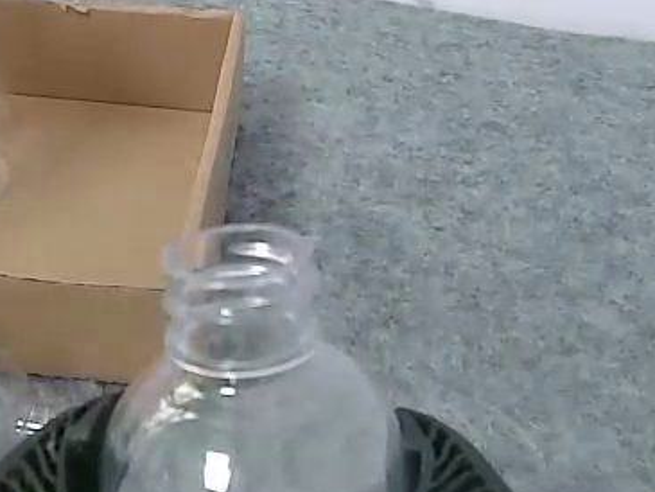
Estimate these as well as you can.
Measured from the camera, is pixel (54, 275) farther than pixel (366, 96)?
Answer: no
Measured from the camera, is pixel (471, 38) farther than pixel (133, 212)?
Answer: yes
I'd like to know the distance between pixel (471, 38) and pixel (54, 275). (in mm)
Answer: 241
is pixel (458, 239) closer than 700 millimeters to the camera
Answer: yes
Pixel (476, 338): less than 390 millimeters from camera?
Answer: yes
Estimate the camera's range to pixel (580, 352). (in mm)
Answer: 293
Between pixel (458, 239) and pixel (133, 212), how far is it in mm?
Answer: 127
Checking: how far is pixel (580, 352) from pixel (366, 96) in mm?
Answer: 152
